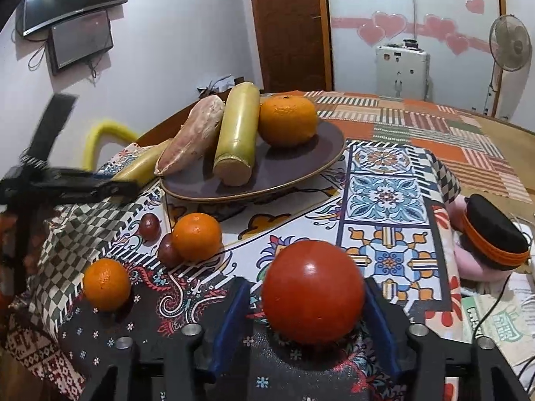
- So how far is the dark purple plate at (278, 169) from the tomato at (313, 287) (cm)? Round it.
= 15
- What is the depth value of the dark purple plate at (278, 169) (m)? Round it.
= 0.22
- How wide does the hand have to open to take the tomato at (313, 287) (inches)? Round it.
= 2
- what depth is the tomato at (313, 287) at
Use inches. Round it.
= 4
